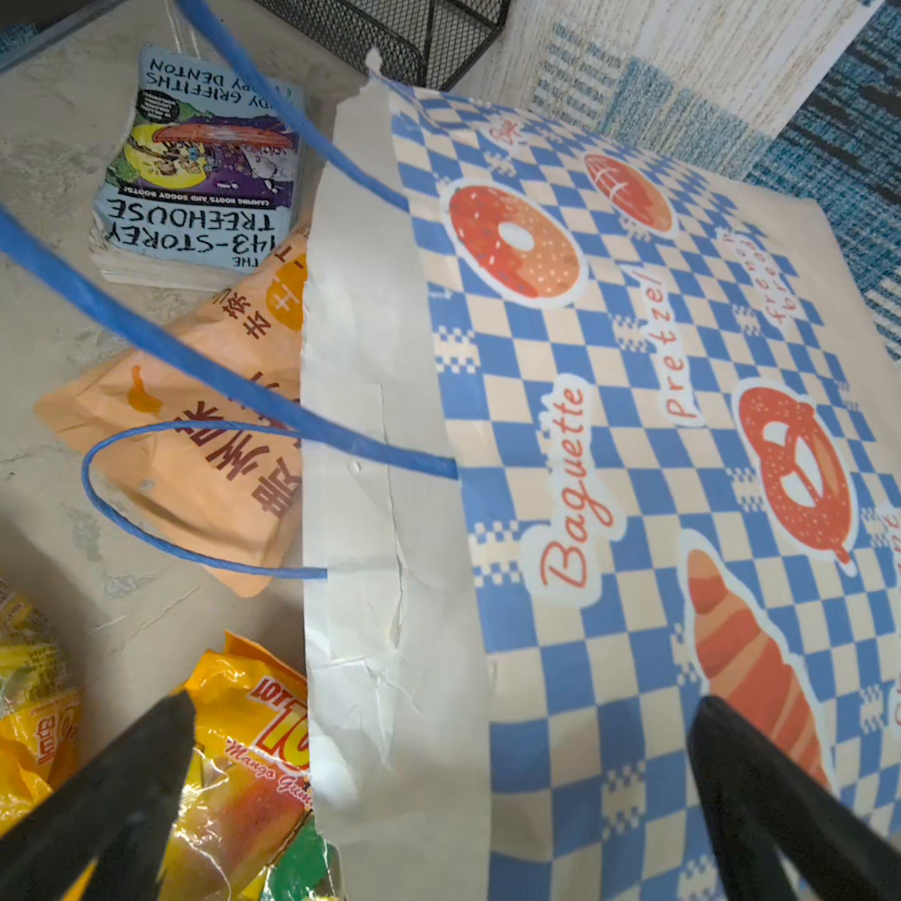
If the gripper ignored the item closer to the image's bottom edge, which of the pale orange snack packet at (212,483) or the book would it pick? the book
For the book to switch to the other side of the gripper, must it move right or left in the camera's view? right
